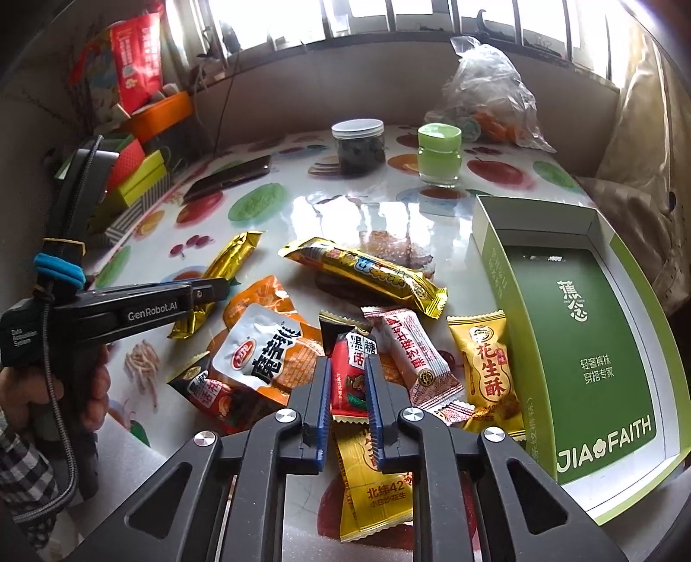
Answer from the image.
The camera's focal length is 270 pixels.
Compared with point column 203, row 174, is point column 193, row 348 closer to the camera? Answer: yes
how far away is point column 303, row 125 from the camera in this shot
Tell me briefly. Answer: Estimated at 519 millimetres.
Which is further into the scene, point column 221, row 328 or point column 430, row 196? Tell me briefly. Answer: Looks like point column 430, row 196.
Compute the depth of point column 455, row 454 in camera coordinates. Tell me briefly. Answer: About 58 millimetres from the camera.
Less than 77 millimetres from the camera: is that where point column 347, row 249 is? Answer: no
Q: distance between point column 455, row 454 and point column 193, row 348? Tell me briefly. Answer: Just about 194 millimetres.
